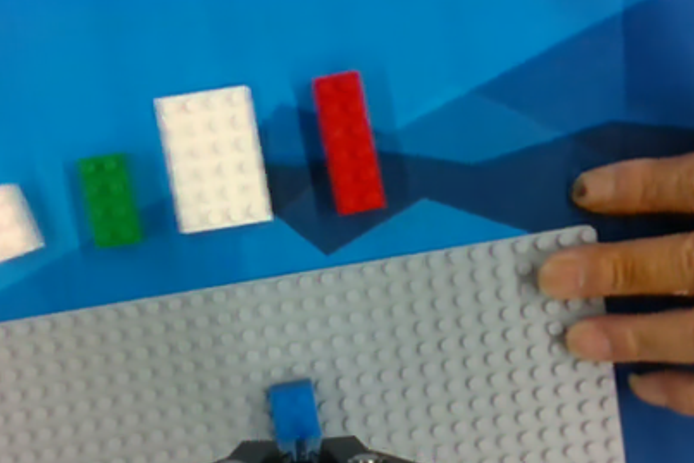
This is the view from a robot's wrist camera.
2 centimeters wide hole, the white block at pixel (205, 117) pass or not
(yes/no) no
